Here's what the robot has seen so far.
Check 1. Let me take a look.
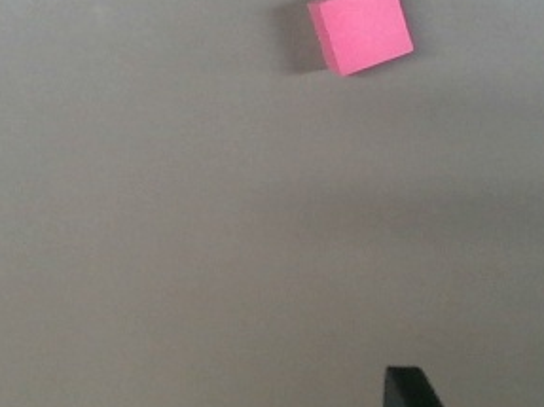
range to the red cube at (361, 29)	56 centimetres
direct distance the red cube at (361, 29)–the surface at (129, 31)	19 centimetres
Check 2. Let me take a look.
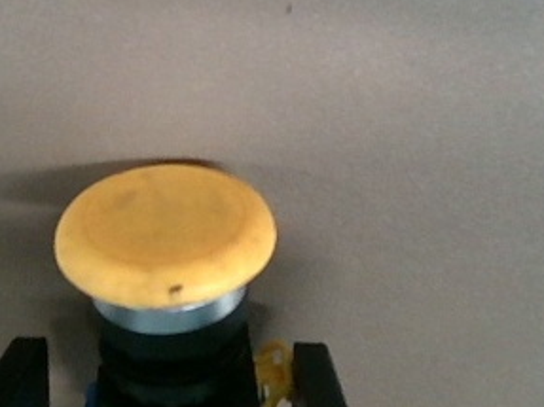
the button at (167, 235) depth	13 centimetres
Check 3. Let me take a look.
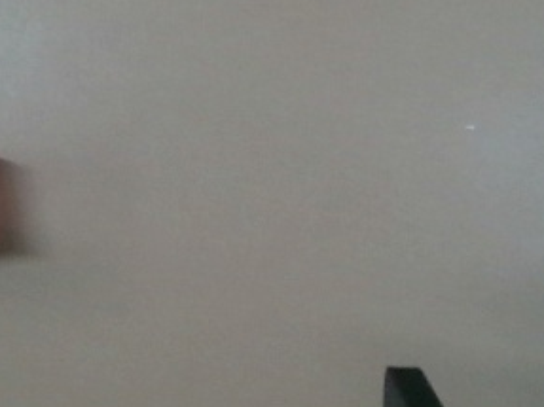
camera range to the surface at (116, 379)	49 centimetres
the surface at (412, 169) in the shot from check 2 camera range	15 centimetres
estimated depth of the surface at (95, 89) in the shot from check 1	61 centimetres
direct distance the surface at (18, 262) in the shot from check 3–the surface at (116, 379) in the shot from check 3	10 centimetres
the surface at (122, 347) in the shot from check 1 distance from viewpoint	68 centimetres
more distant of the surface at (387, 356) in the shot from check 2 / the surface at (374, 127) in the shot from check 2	The surface at (387, 356) in the shot from check 2
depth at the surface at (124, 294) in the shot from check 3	49 centimetres
